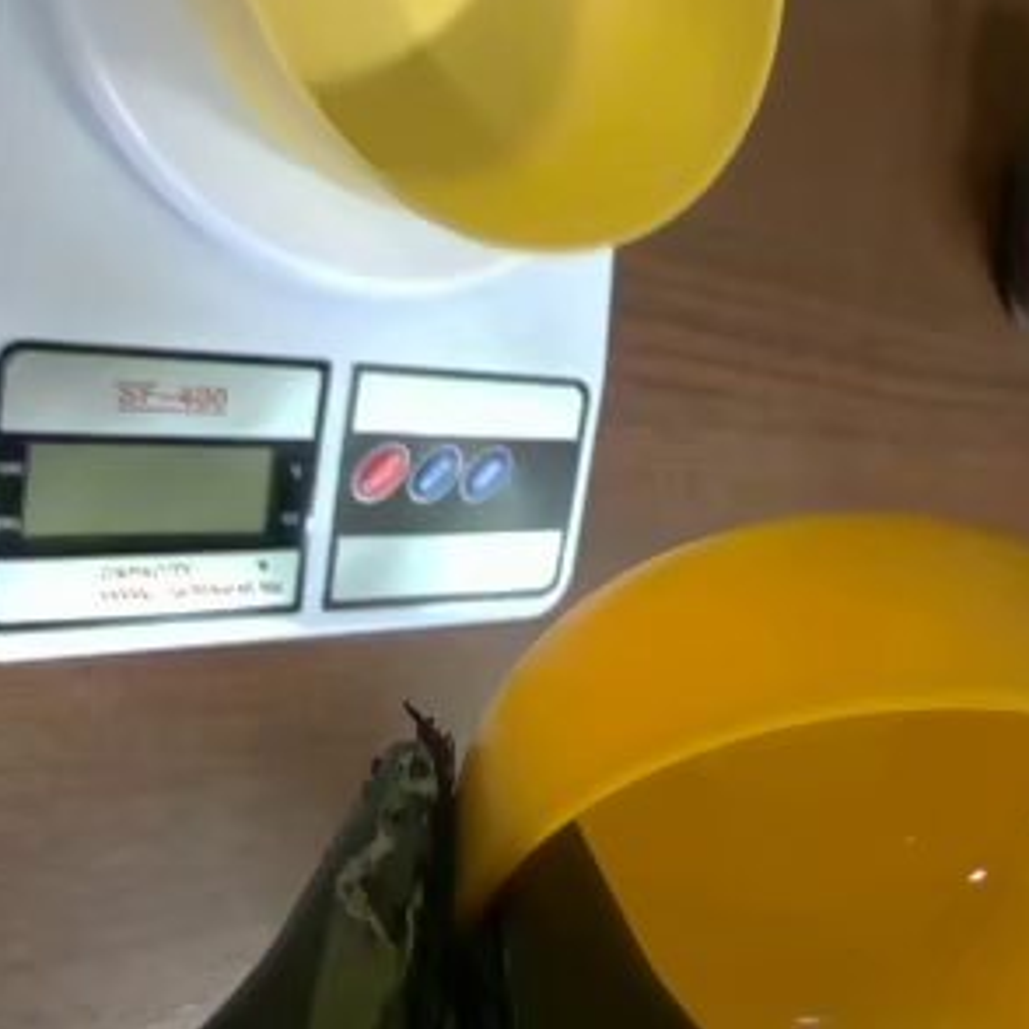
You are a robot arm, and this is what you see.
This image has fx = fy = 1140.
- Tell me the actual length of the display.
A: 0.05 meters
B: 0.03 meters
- A
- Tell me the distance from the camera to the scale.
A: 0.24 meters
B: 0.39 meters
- A
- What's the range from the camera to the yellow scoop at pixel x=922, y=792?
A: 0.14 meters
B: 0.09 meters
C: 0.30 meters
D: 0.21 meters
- B
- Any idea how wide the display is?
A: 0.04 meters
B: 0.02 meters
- B
